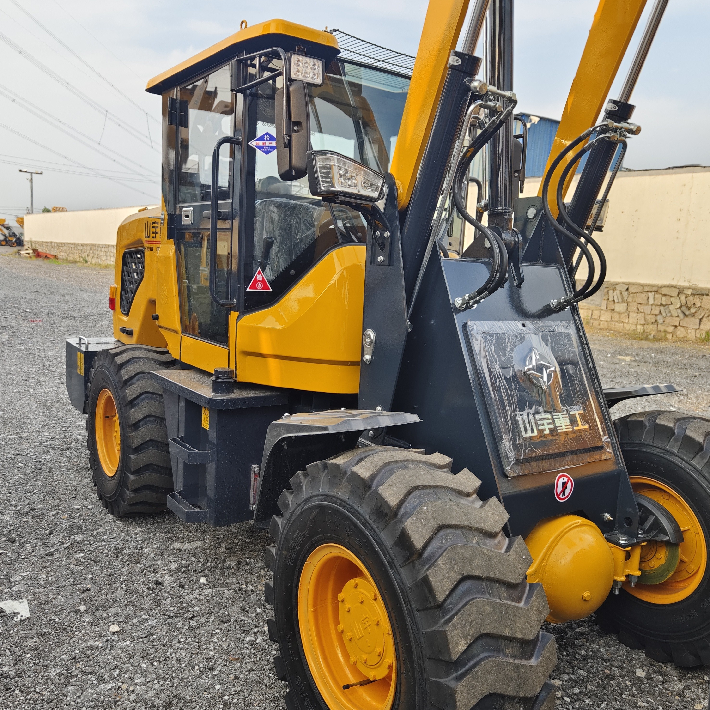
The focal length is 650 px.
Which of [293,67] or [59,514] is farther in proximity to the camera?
[59,514]

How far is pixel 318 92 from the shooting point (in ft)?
10.3

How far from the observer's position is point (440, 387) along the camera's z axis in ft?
8.50

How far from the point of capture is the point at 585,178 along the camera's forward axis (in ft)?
10.3

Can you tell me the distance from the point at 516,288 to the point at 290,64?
1320 mm

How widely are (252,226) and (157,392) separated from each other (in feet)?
4.48

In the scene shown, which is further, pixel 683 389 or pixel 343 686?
pixel 683 389

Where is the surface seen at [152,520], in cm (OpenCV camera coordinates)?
(-131, 107, 422)

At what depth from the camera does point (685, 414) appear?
3.20 meters

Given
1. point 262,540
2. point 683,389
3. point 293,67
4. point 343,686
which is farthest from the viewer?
point 683,389

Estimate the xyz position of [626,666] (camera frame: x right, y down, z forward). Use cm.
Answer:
(119, 137, 288)

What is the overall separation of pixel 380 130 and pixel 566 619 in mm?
2430

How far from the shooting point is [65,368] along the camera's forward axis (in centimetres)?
673

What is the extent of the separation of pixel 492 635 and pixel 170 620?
1.84 meters

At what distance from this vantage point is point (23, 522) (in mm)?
4090

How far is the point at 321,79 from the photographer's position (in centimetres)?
277

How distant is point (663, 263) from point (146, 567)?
39.9 feet

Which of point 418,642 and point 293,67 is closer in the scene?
point 418,642

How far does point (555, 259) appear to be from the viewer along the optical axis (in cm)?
314

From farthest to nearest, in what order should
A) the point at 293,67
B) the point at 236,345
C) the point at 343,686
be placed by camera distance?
the point at 236,345, the point at 293,67, the point at 343,686

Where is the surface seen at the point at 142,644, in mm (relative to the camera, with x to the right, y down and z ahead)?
(-949, 1292, 2924)

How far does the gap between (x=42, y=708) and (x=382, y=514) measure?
159 centimetres

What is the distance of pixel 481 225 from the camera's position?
2569mm
